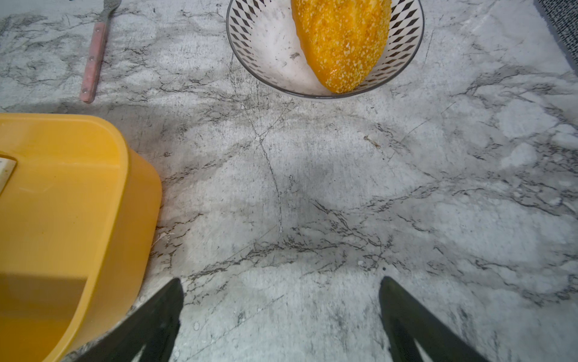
For the tool tip to get to the pink-handled fork, move it twenty-five centimetres to the left, thirteen centimetres up and twenty-six centimetres forward.
For the tool tip to get to the patterned bowl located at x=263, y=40, move it two centimetres to the left, twelve centimetres up and twenty-three centimetres forward.
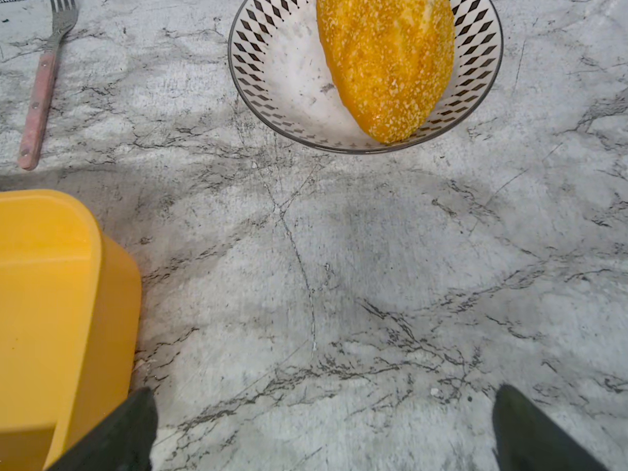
For the tool tip to get to the patterned bowl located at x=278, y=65, move it four centimetres to the left, six centimetres up and twenty-six centimetres forward.
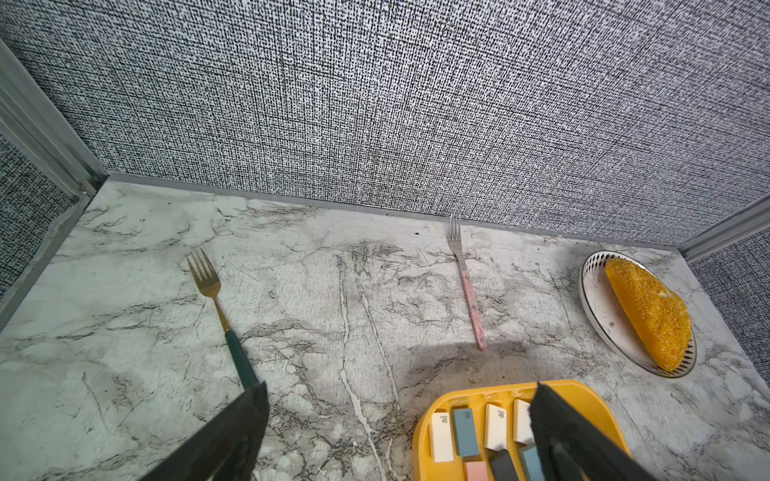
For the tool tip to get to the blue eraser located at x=463, y=425, move it eight centimetres to the right, twenty-two centimetres down and twelve centimetres forward.
